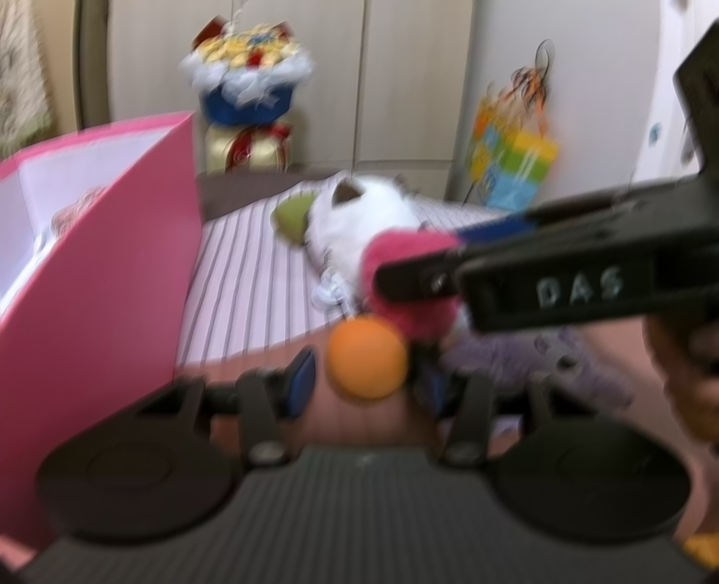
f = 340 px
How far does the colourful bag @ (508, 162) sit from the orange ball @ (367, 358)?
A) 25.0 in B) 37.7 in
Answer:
A
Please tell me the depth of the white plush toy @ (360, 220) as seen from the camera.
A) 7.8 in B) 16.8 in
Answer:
A
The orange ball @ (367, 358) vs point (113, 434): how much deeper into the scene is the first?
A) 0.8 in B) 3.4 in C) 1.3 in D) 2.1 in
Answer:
B
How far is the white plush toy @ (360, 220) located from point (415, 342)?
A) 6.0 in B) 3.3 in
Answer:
B
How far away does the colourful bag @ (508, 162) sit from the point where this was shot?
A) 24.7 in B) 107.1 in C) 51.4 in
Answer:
A
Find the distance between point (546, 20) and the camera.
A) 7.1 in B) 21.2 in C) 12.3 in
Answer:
B
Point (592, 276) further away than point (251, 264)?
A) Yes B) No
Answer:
B
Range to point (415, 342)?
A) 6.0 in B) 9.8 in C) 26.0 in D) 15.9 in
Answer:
A
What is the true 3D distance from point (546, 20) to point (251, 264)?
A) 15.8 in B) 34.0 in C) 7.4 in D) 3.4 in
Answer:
B
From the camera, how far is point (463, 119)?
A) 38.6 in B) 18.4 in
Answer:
A
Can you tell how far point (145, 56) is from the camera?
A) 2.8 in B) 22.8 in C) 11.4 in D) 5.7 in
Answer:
B
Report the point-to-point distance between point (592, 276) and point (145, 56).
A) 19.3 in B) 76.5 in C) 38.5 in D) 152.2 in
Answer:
C
